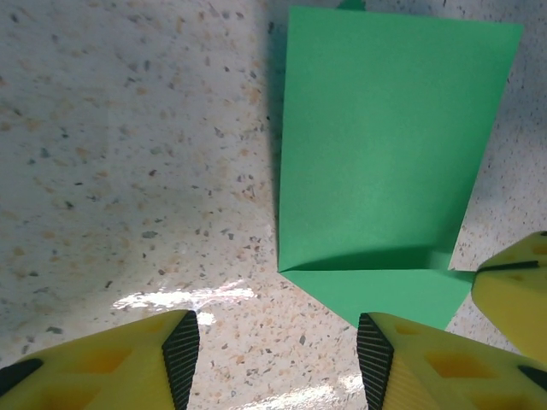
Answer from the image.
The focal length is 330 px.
**What is the depth value of point (92,285)? I need it in cm. Just the number.**
10.2

**How far is point (439,100) to point (280,241)? I need it in cm. Just the number.**
8.7

**Is point (280,241) more distant from the camera than 30 centimeters?**
no

**Which is more close to camera, point (439,100) or point (319,388)?**
point (439,100)

**What's the z-distance of point (308,137) from the camera? I need it in cm. Just the number.**
12.6

**What's the camera's distance to point (256,239)? I need it in cm. Just the number.**
13.1

**How much is the distance from point (289,149) to point (308,137)? I need it in cm. Just the number.**
0.9

**Point (289,149) is how far from the camera? I need it in cm. Just the number.**
12.4

